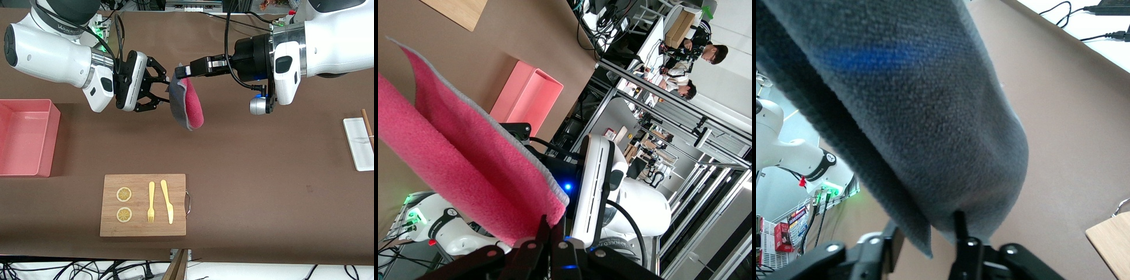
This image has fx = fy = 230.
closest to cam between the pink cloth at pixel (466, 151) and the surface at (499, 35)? The pink cloth at pixel (466, 151)
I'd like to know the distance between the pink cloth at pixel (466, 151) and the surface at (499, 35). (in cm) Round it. 68 cm
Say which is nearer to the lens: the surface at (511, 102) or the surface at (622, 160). The surface at (622, 160)
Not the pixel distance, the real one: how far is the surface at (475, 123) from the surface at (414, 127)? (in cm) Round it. 4 cm
